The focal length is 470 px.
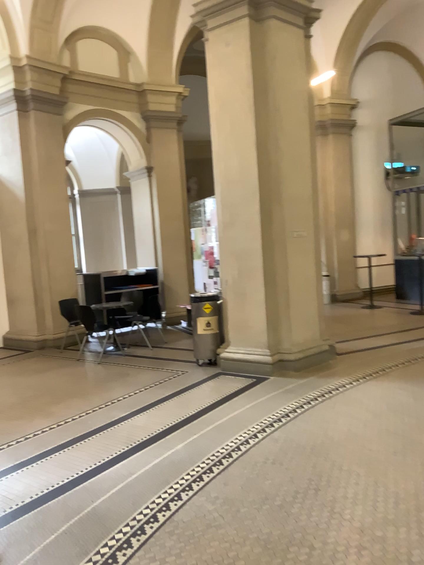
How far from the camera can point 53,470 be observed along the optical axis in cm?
331

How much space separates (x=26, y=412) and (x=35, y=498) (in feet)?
5.86

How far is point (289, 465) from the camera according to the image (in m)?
3.14

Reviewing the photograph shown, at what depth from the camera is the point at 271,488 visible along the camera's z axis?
9.43 ft

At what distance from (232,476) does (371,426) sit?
1.30m

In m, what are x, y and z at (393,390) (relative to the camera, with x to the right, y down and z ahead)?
(1.70, 1.04, 4.47)

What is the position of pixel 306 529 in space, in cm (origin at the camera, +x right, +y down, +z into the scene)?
(49, 129, 244)

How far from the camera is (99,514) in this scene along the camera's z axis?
271 cm

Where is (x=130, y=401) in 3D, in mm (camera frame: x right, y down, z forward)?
(-820, 1201, 4703)

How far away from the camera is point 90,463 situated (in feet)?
11.1

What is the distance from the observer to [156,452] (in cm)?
350

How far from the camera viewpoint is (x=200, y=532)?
248 centimetres

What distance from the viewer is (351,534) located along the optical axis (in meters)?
2.38

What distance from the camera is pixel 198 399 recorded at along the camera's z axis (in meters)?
4.64
